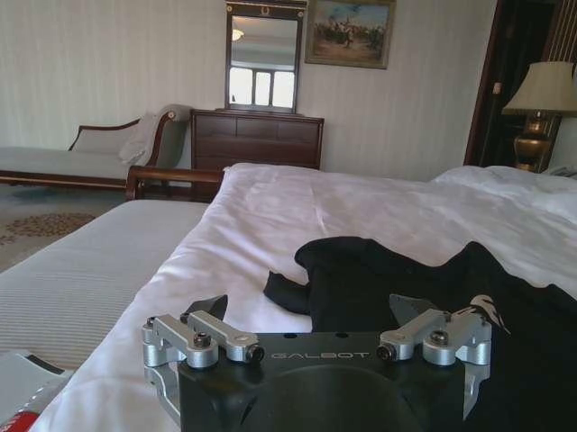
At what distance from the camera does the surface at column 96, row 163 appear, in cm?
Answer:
294.5
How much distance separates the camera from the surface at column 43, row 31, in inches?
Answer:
126.8
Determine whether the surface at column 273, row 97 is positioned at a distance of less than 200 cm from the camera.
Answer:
no
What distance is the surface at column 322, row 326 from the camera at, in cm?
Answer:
37.7
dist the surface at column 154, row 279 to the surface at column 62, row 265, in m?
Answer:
0.533
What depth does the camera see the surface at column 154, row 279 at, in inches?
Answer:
21.5
